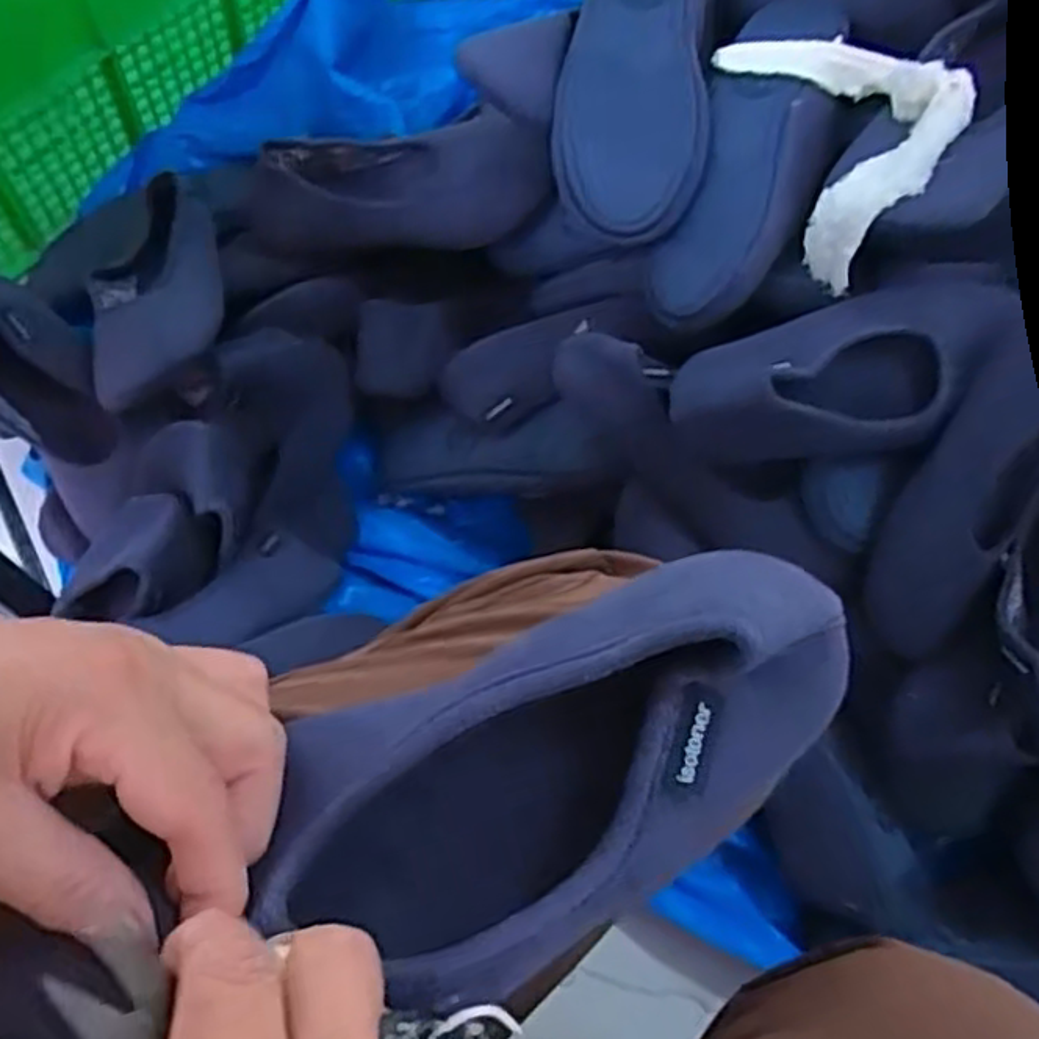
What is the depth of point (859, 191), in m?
0.593
